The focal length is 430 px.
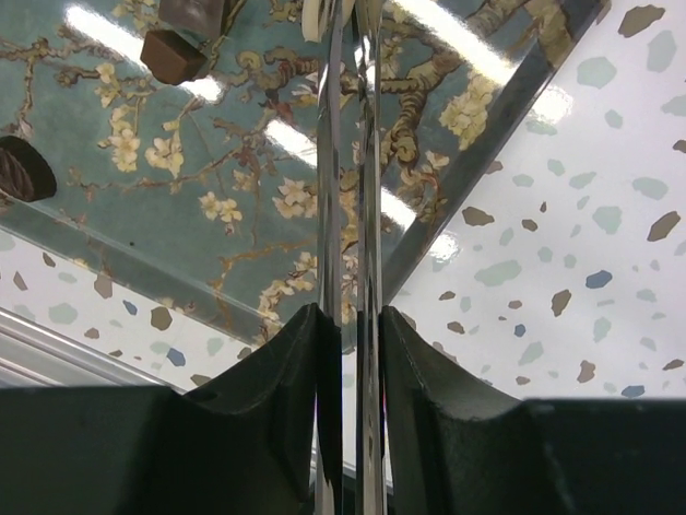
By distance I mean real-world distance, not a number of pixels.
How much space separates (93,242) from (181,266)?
5.2 cm

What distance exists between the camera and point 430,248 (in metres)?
0.26

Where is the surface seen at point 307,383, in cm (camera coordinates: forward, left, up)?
(10.4, 0.9, -3.0)

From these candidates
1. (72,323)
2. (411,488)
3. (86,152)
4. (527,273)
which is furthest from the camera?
(72,323)

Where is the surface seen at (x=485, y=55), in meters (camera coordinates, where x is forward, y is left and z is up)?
(0.206, -0.069, 0.098)

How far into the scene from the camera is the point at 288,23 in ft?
0.67

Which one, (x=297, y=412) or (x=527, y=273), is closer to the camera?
(x=297, y=412)

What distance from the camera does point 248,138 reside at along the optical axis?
227mm

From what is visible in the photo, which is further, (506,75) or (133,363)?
(133,363)

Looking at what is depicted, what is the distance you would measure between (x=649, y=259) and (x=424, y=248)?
142 millimetres

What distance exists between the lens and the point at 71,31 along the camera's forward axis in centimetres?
21.0

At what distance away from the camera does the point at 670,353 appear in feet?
0.92

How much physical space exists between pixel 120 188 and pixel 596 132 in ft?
0.86

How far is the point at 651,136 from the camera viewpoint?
22.3cm

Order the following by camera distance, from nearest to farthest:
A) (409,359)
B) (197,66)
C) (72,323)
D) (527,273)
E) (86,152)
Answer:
(409,359) → (197,66) → (86,152) → (527,273) → (72,323)

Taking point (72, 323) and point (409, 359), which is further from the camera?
point (72, 323)

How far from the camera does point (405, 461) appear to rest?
0.08 meters

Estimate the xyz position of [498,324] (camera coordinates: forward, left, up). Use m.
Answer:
(0.276, -0.101, -0.043)

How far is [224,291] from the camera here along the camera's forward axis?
270 mm

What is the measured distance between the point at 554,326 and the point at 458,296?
69mm

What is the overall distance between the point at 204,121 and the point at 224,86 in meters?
0.02

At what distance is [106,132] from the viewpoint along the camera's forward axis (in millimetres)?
230

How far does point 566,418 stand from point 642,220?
10.41 inches
